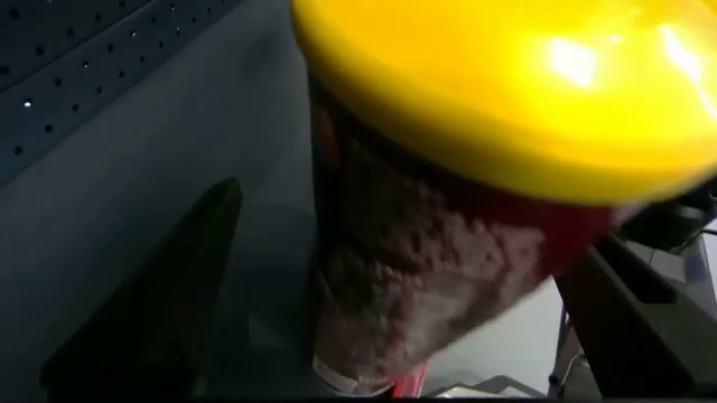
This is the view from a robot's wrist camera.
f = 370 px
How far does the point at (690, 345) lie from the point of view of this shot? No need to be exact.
0.07 metres.

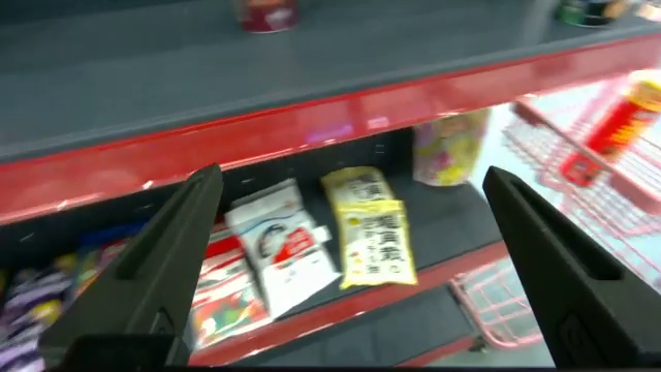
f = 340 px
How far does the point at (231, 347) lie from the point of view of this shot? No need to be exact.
0.55 metres.

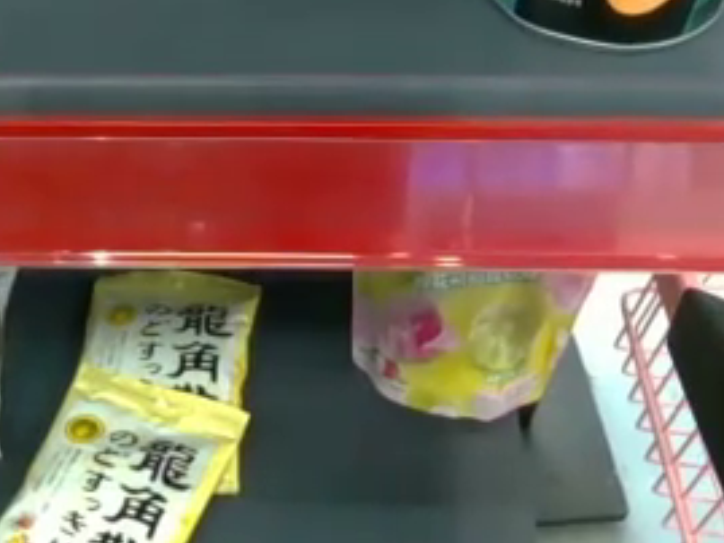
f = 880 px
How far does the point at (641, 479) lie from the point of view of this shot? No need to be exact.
1.19 metres.

